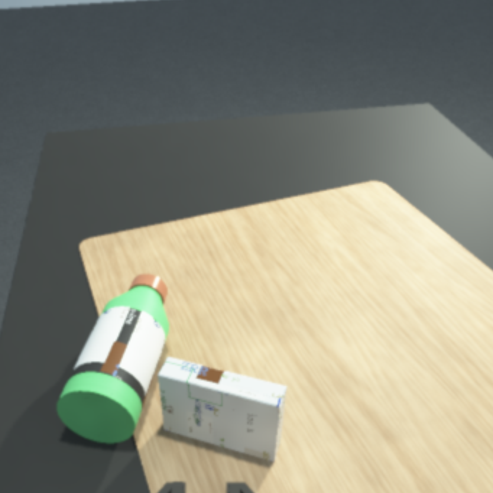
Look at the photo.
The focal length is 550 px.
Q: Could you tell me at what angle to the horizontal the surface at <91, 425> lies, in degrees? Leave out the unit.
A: 90
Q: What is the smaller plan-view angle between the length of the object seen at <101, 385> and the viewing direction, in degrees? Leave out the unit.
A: 6
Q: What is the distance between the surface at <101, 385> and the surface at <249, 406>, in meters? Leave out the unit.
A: 0.090
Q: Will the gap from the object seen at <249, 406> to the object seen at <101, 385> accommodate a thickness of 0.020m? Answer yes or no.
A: no
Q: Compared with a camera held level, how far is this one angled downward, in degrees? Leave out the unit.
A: 35
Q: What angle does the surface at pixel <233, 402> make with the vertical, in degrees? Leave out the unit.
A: 1
